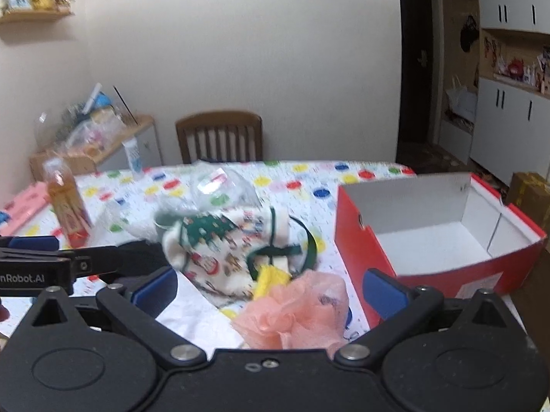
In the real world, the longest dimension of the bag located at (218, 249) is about 0.184 m.
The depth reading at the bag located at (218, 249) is 0.368 m.
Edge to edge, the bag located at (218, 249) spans 0.123 m.
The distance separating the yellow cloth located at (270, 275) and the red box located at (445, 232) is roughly 0.343 m.
